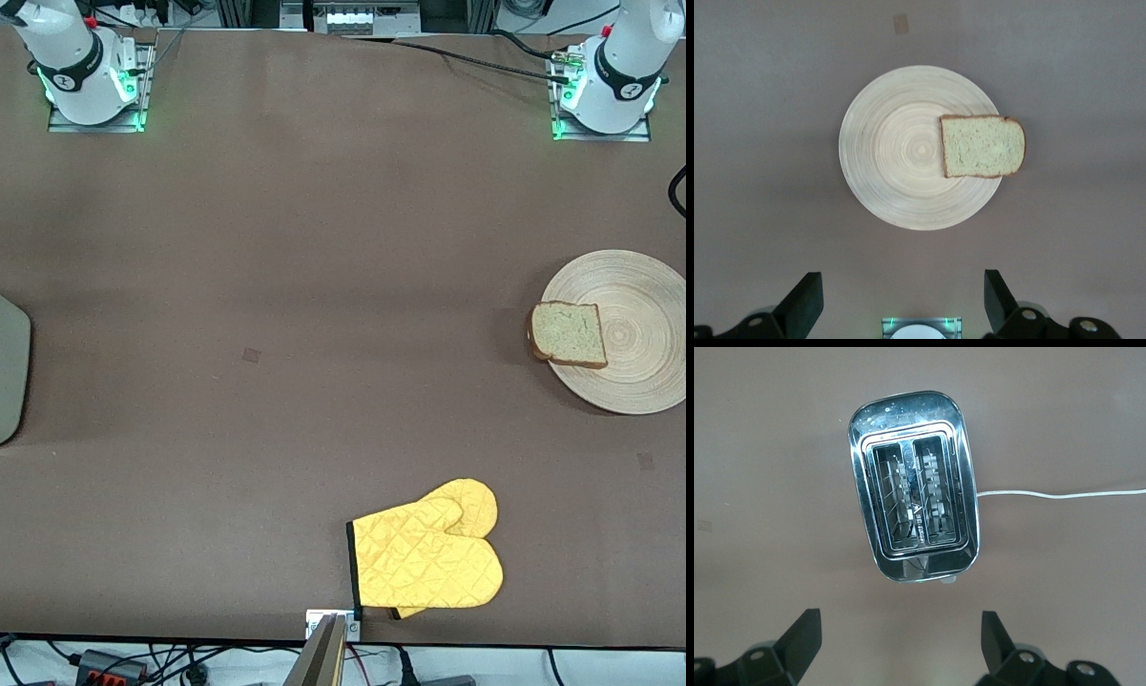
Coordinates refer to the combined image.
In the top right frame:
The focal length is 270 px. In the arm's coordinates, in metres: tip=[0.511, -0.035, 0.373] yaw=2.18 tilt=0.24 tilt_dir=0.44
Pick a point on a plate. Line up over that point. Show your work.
Plate: pixel (898, 162)
Going straight down, the gripper lands at: (924, 141)
Offset right in the picture ≈ -0.050 m
Offset up in the picture ≈ -0.039 m
Picture right, in the arm's axes = (cos(yaw), sin(yaw)) = (cos(2.18), sin(2.18)) = (-0.572, 0.820)
Picture up, in the arm's axes = (-sin(yaw), cos(yaw)) = (-0.820, -0.572)
Move = offset right × picture right + offset up × picture up = -0.050 × (-0.572, 0.820) + (-0.039) × (-0.820, -0.572) = (0.061, -0.019) m
Goal = tip + move = (0.511, -0.035) + (0.061, -0.019) = (0.572, -0.054) m
Length of the move = √(0.061² + (-0.019)²) = 0.064 m
Already lined up (within 0.02 m)? 0.064 ≥ 0.02, so no
